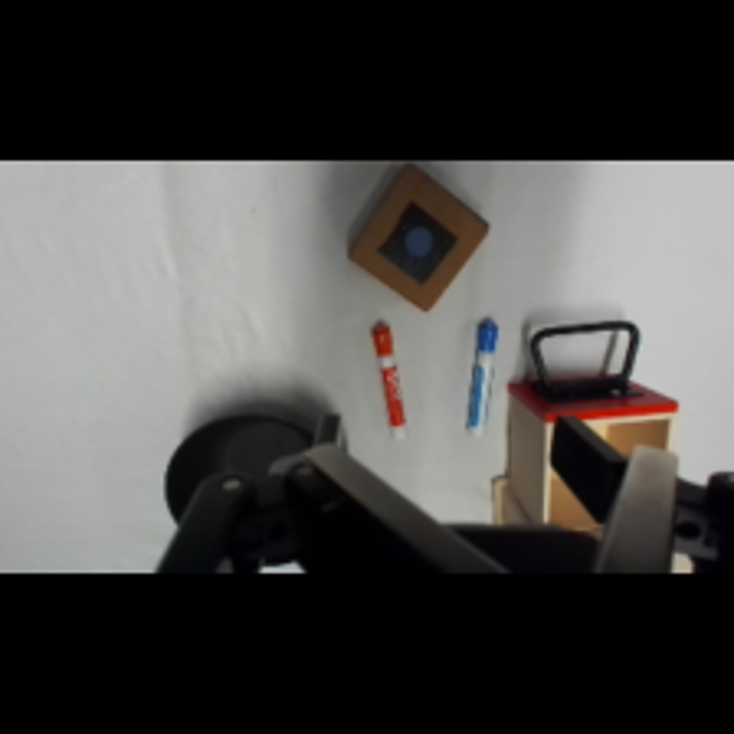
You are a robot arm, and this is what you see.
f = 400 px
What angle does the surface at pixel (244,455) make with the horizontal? 1 degree
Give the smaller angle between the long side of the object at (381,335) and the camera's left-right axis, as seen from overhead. 79 degrees
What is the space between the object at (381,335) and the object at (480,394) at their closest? 7 cm
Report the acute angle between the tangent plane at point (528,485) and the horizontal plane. 89 degrees
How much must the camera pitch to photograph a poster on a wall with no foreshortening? 70 degrees
